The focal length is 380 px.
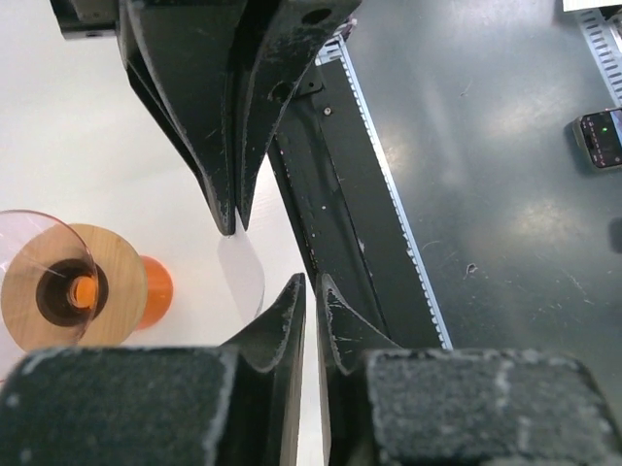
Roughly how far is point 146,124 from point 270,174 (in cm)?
17.5

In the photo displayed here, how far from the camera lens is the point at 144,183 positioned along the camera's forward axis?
0.482 metres

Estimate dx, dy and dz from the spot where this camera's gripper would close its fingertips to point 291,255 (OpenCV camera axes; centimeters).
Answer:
(-2.8, 0.7, 32.9)

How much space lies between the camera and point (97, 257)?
1.082 ft

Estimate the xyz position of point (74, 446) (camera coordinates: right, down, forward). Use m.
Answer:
(-0.019, 0.017, 0.030)

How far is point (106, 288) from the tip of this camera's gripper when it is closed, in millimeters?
254

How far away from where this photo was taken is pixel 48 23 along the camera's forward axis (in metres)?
0.507

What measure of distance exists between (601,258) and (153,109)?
1.818 feet

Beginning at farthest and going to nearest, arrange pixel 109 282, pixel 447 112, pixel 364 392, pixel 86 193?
1. pixel 447 112
2. pixel 86 193
3. pixel 109 282
4. pixel 364 392

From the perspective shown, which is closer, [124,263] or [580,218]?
[124,263]

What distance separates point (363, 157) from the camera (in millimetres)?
495

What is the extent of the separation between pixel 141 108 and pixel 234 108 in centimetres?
44.3

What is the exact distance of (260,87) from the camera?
0.378 feet

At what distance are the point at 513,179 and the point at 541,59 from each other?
180 mm

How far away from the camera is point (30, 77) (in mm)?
496

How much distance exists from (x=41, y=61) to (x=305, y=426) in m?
0.604

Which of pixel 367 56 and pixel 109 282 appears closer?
pixel 109 282

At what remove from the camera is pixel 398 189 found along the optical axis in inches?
19.36

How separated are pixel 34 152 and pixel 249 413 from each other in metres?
0.579

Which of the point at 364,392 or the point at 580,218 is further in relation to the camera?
the point at 580,218

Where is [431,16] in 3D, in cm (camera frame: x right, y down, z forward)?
(16.5, -30.8, 52.9)

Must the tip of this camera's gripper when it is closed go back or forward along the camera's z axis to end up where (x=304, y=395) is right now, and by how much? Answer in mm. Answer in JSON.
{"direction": "back", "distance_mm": 53}

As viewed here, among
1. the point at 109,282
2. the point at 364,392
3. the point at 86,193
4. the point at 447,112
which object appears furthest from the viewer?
the point at 447,112

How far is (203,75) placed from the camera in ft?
0.336

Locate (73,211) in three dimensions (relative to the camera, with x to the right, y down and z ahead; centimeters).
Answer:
(-30.4, -3.1, 47.4)

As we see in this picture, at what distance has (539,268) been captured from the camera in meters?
0.483

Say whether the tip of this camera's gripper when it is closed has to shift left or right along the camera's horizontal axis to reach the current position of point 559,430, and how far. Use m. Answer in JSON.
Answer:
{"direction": "right", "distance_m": 0.022}
